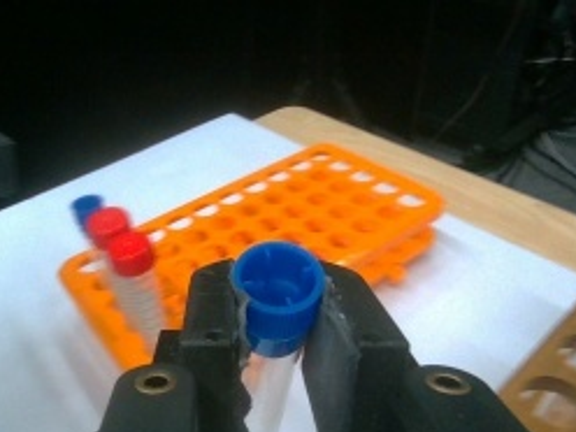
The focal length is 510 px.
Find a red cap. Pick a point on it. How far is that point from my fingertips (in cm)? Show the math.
Where the fingertips would meet: pixel (262, 307), depth ≈ 11.2 cm
Red cap: pixel (128, 249), depth ≈ 21.7 cm
Forward = object depth - fingertip depth = 21.7 - 11.2 = 10.5 cm
Right of the fingertips ≈ -4.9 cm
Down from the fingertips ≈ -1.9 cm
Straight-line distance = √(forward² + right² + down²) = √(10.5² + (-4.9)² + (-1.9)²) = 11.7 cm
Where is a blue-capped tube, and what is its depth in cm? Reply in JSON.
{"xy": [279, 275], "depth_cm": 8.3}
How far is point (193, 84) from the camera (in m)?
1.254
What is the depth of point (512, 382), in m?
0.188
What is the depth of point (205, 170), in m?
0.498
